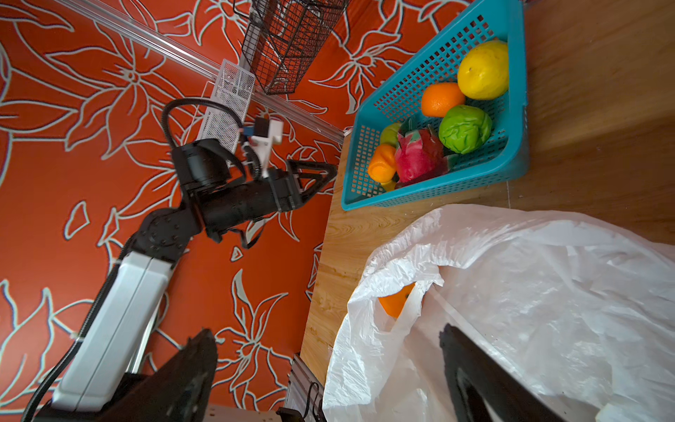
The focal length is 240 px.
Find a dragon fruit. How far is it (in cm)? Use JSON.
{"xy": [418, 157], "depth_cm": 39.1}
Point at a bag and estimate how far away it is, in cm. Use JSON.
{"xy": [554, 286], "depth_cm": 26.2}
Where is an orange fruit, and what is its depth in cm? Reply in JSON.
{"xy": [444, 95], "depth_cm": 40.7}
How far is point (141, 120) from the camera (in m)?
0.64
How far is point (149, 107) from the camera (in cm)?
65.1
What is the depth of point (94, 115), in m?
0.59
